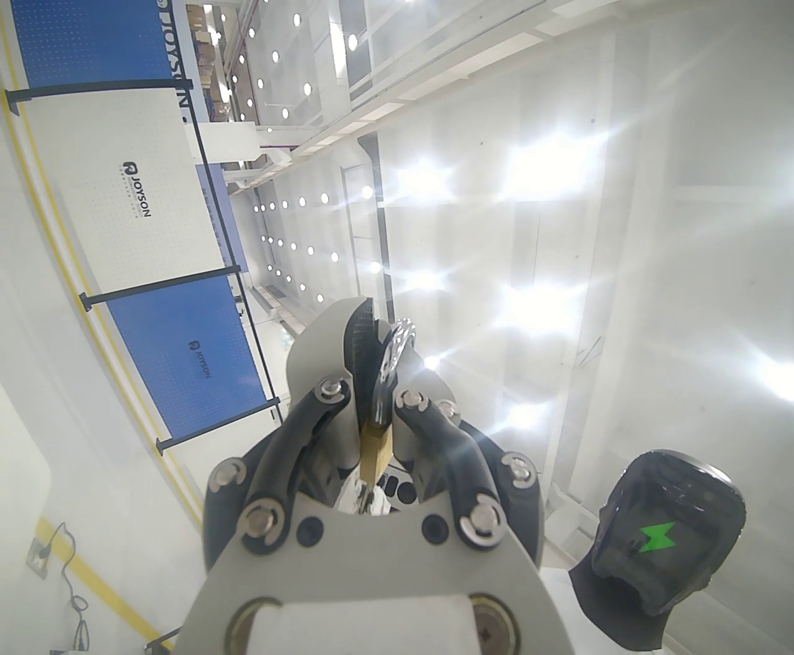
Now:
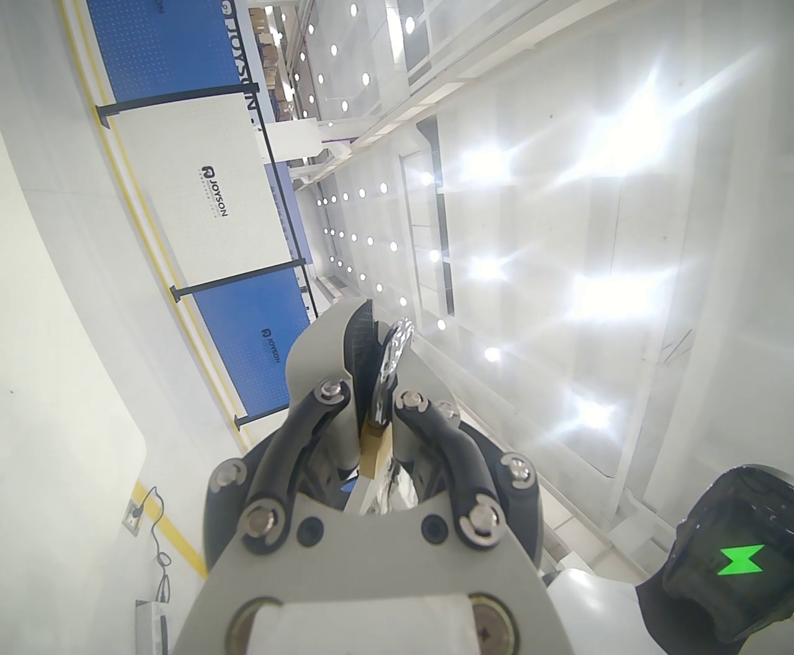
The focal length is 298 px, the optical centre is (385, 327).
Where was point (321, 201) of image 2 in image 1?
[258, 207]
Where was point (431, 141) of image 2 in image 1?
[372, 156]
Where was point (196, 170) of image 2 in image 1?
[117, 166]
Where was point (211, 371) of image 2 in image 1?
[128, 389]
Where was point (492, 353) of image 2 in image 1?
[431, 361]
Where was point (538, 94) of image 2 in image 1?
[470, 122]
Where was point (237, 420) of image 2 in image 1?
[159, 444]
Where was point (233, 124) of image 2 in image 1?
[162, 121]
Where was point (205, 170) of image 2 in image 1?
[126, 166]
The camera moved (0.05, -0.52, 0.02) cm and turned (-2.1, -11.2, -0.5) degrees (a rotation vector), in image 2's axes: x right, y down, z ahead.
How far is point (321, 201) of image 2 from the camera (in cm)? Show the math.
Same point in image 1: (258, 207)
Lens distortion: small
Corrected for the turn = (258, 207) rotated by (2.1, 11.2, 0.5) degrees = (322, 201)
Shift in x = 322 − 321 = 1 px, too small to triangulate
Estimated depth ≈ 931.8 cm
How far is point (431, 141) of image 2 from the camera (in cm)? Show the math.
Same point in image 1: (372, 156)
Lens distortion: small
Corrected for the turn = (372, 156) rotated by (2.1, 11.2, 0.5) degrees = (433, 139)
Shift in x = 433 − 431 = 2 px, too small to triangulate
Estimated depth ≈ 639.8 cm
